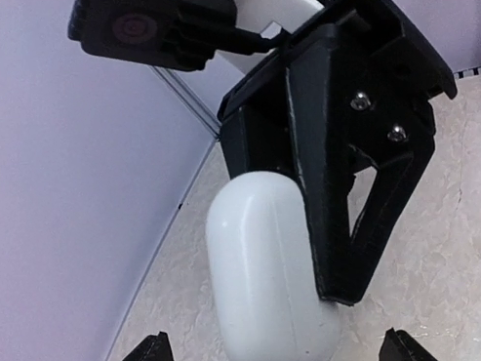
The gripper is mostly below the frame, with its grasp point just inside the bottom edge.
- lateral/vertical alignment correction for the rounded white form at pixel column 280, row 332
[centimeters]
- Right: 0.1 centimetres / up: 1.3 centimetres.
